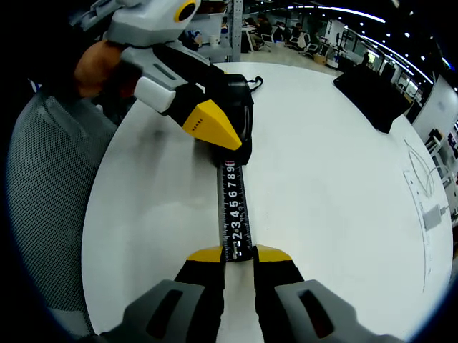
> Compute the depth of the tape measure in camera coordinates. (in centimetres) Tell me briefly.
11.7 centimetres.
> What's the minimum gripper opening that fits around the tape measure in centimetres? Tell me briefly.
2.4 centimetres
